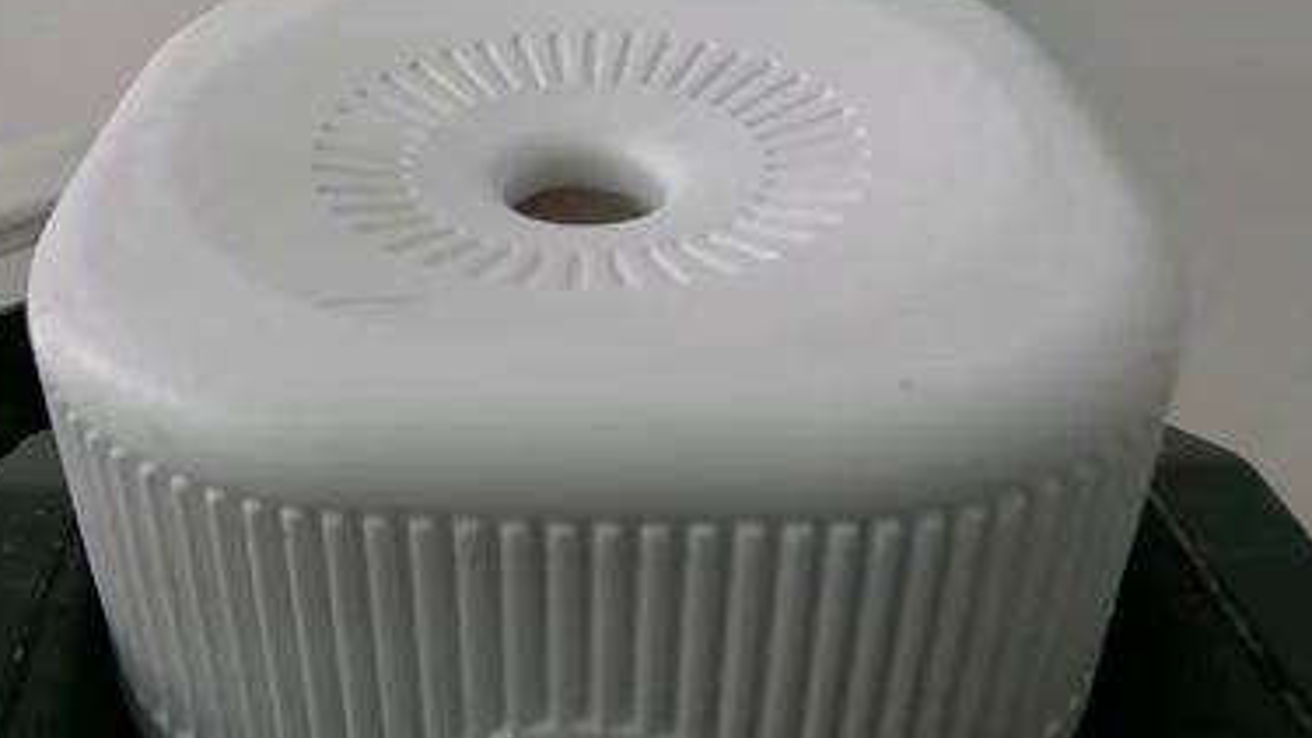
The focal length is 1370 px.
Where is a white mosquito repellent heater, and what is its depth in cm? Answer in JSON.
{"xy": [610, 375], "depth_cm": 5.7}
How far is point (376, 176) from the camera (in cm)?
7.3
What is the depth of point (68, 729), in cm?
6.9
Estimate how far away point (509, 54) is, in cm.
8.3
